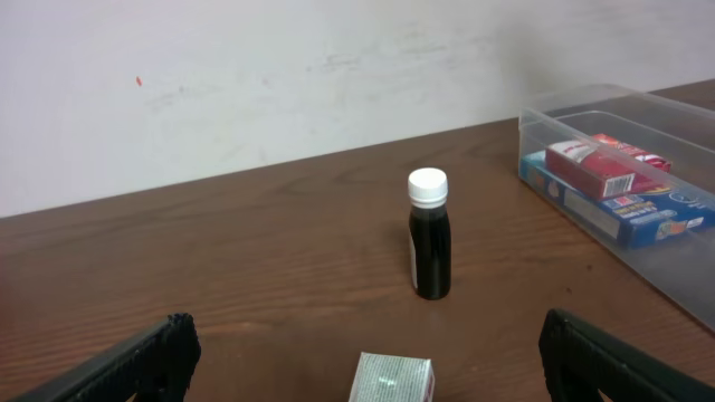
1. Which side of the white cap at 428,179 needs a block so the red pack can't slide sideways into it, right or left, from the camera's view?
Right
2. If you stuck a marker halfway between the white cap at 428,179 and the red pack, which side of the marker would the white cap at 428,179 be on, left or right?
Left
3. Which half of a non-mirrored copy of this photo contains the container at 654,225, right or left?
Right
